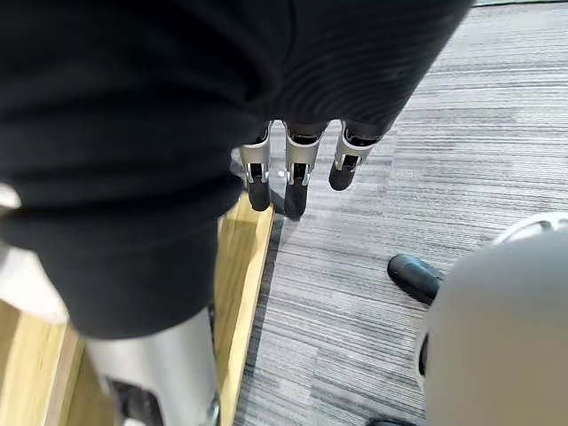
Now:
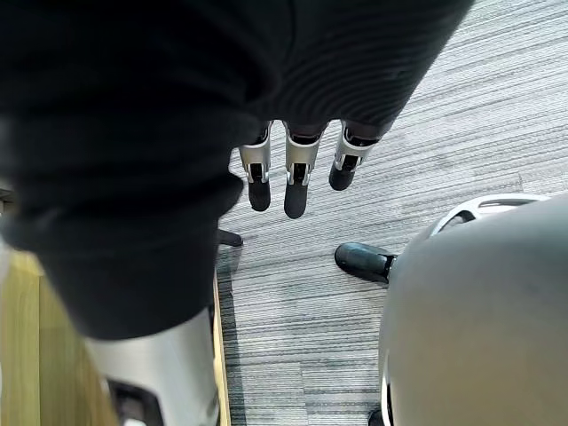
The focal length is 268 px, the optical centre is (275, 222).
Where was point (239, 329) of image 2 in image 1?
[270, 297]
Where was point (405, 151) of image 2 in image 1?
[506, 181]
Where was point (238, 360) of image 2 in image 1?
[261, 324]
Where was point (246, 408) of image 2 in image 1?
[255, 367]
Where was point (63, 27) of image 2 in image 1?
on the gripper
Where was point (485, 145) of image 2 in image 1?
out of view
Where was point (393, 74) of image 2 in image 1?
on the gripper
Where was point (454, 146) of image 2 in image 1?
[564, 194]
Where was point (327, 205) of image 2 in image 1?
[397, 210]
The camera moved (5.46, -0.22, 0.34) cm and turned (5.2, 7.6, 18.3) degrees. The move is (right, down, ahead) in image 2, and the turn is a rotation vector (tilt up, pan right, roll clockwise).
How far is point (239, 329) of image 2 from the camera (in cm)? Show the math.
In image 1: (270, 297)
Lens distortion: small
Corrected for the turn = (270, 297) rotated by (-5.2, -7.6, -18.3) degrees = (263, 328)
Disparity in x = 263 - 239 = 24 px
Pixels from centre = 263 - 275 = -12 px
Depth = (focal length × move right - pixels from centre × move ahead) / disparity = (268 × 5.46 - (-12) × 0.34) / 24 = (1463.28 - (-4.08)) / 24 = 1467.36 / 24 = 61.1 cm
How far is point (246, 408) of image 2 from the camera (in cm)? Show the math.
In image 1: (255, 367)
Lens distortion: small
Corrected for the turn = (255, 367) rotated by (-5.2, -7.6, -18.3) degrees = (271, 406)
Disparity in x = 271 - 246 = 25 px
Pixels from centre = 271 - 275 = -4 px
Depth = (focal length × move right - pixels from centre × move ahead) / disparity = (268 × 5.46 - (-4) × 0.34) / 25 = (1463.28 - (-1.36)) / 25 = 1464.64 / 25 = 58.6 cm
